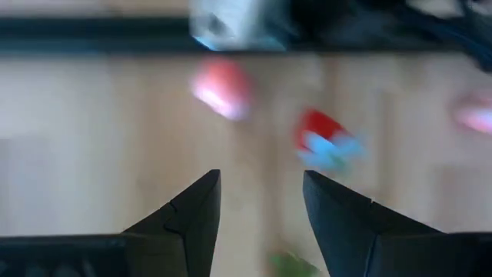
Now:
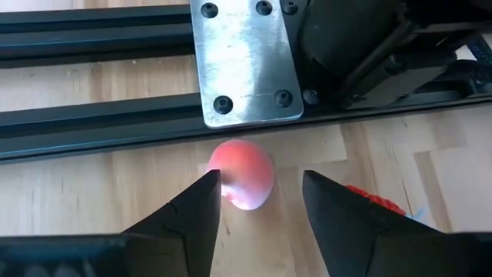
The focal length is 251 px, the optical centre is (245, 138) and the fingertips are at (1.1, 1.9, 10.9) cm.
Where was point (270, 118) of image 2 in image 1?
[255, 46]
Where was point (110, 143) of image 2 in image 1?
[118, 51]
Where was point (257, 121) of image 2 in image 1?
[245, 47]
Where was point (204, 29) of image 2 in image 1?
out of view
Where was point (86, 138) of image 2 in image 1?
[95, 46]
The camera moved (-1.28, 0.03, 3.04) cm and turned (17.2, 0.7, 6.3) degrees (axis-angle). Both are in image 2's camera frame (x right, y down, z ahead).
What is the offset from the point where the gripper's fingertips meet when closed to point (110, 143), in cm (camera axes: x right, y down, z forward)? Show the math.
In image 1: (118, 51)
Lens distortion: small
Corrected for the turn = (118, 51) rotated by (-17.2, -0.7, -6.3) degrees = (116, 143)
Parallax in x = 116 - 110 = 6 px, too small to triangulate
Estimated depth ≈ 12.2 cm
Right of the camera = (x - centre x) * depth / focal length = (110 - 245) * 12.2 / 251 = -6.6 cm
Down from the camera = (y - centre y) * depth / focal length = (143 - 138) * 12.2 / 251 = 0.2 cm
Offset = (right, down, depth) - fingertips = (-6.6, 0.2, 12.2) - (1.1, 1.9, 10.9) = (-7.7, -1.7, 1.3) cm
Between the fingers? no
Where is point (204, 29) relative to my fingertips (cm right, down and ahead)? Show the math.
In image 1: out of view, so can't triangulate
Estimated depth ≈ 13.2 cm
Right of the camera = (x - centre x) * depth / focal length = (204 - 245) * 13.2 / 251 = -2.2 cm
Down from the camera = (y - centre y) * depth / focal length = (29 - 138) * 13.2 / 251 = -5.7 cm
Offset = (right, down, depth) - fingertips = (-2.2, -5.7, 13.2) - (1.1, 1.9, 10.9) = (-3.3, -7.6, 2.3) cm
Between the fingers? no
